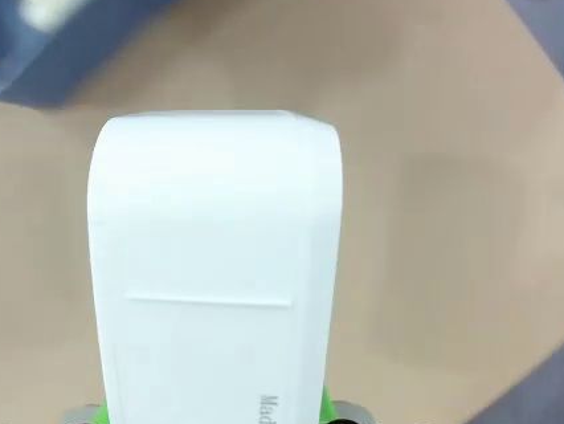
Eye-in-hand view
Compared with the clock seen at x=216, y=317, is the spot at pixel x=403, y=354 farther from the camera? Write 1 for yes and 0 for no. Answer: 1
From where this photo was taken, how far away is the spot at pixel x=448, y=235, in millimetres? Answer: 283mm
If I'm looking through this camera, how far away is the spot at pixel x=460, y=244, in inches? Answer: 11.1in
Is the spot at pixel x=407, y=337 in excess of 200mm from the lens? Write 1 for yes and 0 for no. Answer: 1
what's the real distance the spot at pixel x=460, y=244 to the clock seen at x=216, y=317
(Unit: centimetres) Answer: 23.0cm
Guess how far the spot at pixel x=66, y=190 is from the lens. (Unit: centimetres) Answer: 31.8cm
